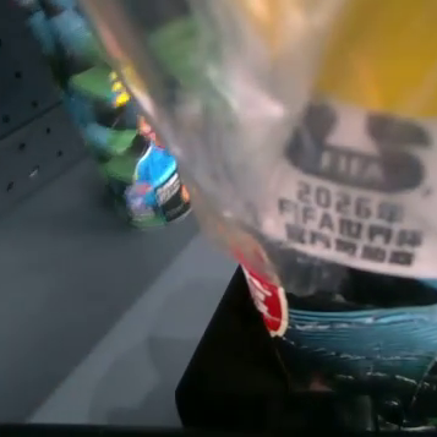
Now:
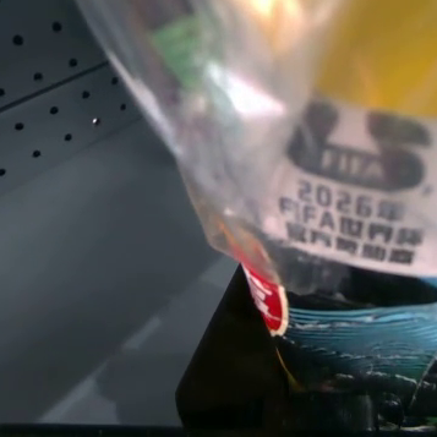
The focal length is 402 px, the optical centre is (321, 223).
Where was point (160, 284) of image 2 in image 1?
[55, 364]
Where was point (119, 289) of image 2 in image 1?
[9, 378]
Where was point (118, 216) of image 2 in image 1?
[8, 301]
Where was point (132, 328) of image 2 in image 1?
[24, 417]
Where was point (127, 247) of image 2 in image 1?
[18, 332]
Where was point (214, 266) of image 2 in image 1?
[111, 335]
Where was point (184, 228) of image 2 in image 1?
[79, 301]
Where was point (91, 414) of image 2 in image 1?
out of view
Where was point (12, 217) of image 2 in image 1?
out of view
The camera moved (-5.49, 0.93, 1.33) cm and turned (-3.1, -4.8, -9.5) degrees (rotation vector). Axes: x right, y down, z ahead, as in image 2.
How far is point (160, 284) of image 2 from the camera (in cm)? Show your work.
Match in image 1: (55, 364)
Lens distortion: too large to triangulate
Depth by eye: about 24.9 cm
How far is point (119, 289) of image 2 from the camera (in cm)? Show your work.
Match in image 1: (9, 378)
Lens distortion: too large to triangulate
Depth by eye: about 24.3 cm
